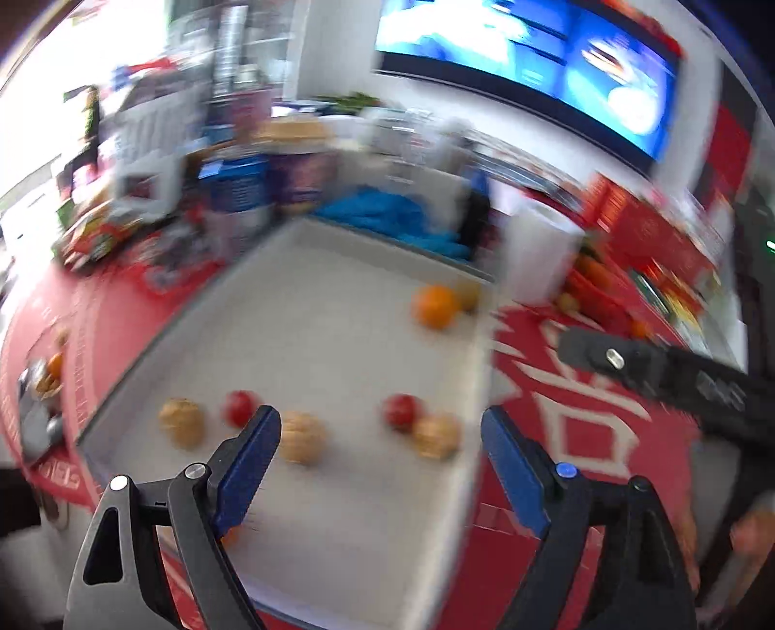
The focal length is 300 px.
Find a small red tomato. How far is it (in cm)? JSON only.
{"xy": [402, 410], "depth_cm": 16.9}
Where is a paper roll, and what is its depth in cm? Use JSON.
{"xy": [542, 239], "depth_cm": 25.0}
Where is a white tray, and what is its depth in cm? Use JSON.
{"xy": [351, 541], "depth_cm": 12.8}
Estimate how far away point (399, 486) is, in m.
0.154
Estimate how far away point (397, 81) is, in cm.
137.4
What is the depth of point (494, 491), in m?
0.160
